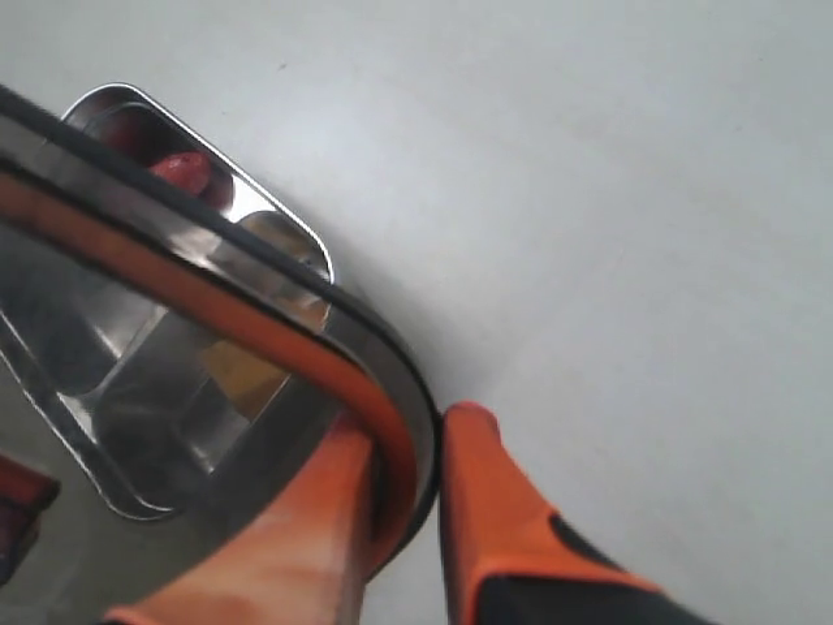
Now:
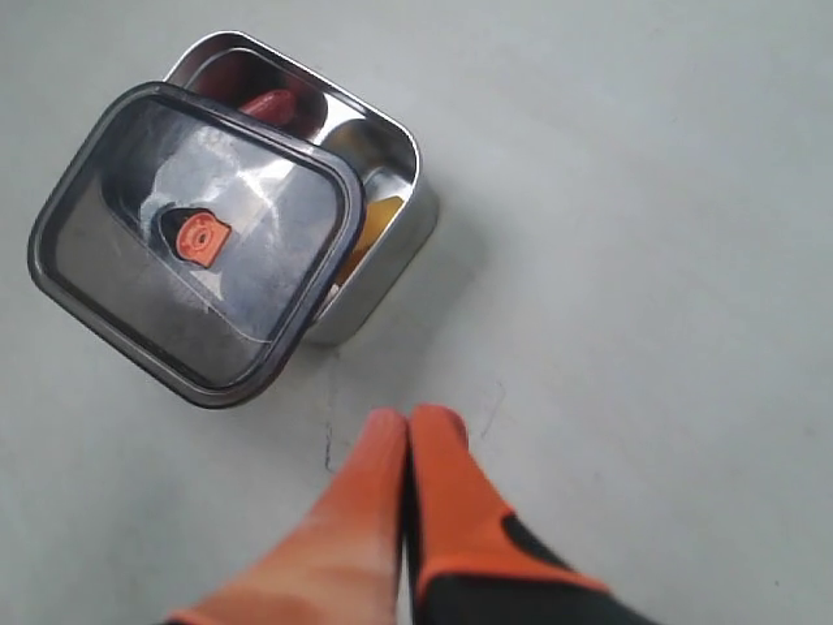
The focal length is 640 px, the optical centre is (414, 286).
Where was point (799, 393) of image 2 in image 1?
out of view
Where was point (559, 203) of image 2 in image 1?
[604, 232]
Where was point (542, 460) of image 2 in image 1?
hidden
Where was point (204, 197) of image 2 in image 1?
moved
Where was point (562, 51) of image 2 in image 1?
[600, 33]
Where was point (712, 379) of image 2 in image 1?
[828, 477]
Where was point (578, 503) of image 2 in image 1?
out of view
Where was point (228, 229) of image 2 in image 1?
moved
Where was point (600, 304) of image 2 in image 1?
[667, 368]
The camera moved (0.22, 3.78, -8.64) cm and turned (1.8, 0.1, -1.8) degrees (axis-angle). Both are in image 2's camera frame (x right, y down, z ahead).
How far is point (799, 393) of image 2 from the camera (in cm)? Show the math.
Same point in image 1: out of view, so can't triangulate
Depth by eye ≈ 31.3 cm
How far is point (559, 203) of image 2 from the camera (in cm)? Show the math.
Same point in image 1: (604, 232)
Lens distortion: small
With the camera's turn undone = (604, 232) rotated by (-1.8, -0.1, 1.8) degrees = (604, 258)
Disparity in y = 258 − 203 = 55 px
Pixels from centre = 258 − 286 = -28 px
Depth = (focal length × move down − pixels from centre × move ahead) ÷ disparity = (640 × 3.78 − (-28) × (-8.64)) ÷ 55 = (2419.2 − 241.92) ÷ 55 = 2177.28 ÷ 55 = 39.6 cm
